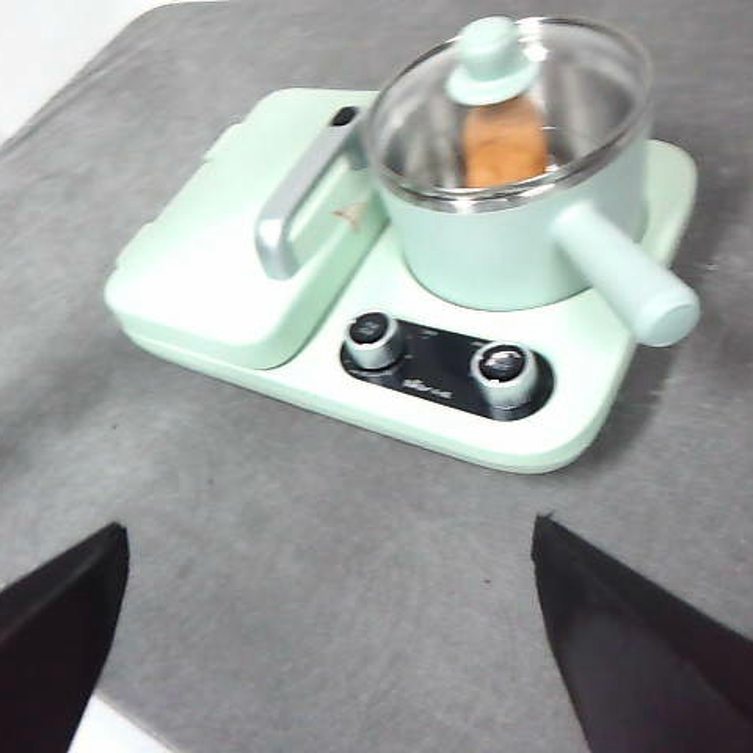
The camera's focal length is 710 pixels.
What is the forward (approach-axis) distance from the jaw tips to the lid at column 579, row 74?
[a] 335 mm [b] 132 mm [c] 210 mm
[a] 335 mm
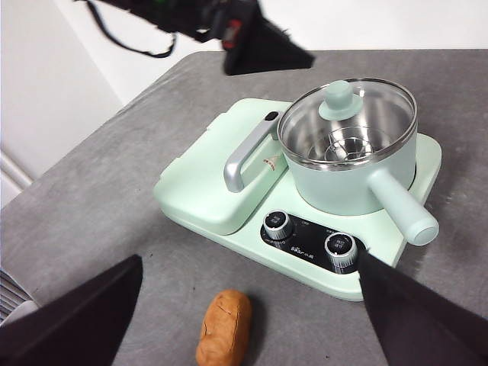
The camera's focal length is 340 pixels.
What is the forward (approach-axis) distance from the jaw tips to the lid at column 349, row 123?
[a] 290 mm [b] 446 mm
[a] 290 mm
